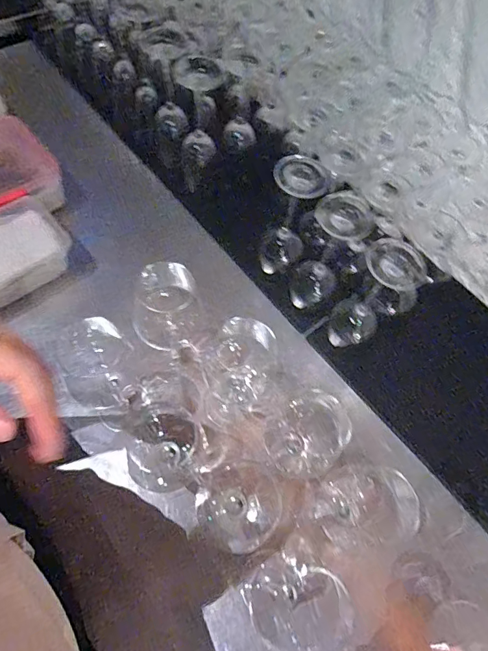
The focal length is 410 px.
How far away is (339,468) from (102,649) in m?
0.358

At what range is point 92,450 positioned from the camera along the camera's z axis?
0.554m

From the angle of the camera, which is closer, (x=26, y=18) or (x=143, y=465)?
(x=143, y=465)

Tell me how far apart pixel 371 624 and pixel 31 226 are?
709mm

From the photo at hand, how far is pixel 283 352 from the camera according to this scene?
670mm

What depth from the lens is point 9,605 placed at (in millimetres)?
241

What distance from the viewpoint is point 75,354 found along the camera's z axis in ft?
1.953

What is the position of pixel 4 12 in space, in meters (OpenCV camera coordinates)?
(-0.504, -0.660, 0.867)

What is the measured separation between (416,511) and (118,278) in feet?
1.824

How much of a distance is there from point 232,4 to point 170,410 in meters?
0.671

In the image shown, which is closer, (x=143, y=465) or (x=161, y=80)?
(x=143, y=465)

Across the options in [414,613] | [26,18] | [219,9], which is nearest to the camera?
[414,613]

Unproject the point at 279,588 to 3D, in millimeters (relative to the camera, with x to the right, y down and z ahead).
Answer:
(44, 326, 510)

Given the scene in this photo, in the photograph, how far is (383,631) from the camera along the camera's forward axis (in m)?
0.496

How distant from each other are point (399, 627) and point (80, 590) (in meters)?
0.390

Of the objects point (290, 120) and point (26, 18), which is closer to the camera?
point (290, 120)

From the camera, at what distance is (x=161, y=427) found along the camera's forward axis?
582mm

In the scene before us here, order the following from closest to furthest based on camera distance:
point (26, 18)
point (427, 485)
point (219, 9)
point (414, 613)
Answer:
point (414, 613) → point (427, 485) → point (219, 9) → point (26, 18)

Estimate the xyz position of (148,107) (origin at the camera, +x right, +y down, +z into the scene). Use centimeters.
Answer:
(-16.8, -38.5, 72.3)

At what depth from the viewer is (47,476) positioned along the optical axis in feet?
1.739

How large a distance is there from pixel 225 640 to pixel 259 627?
42 mm

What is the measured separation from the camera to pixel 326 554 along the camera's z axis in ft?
1.745

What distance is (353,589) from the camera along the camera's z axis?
51.7cm
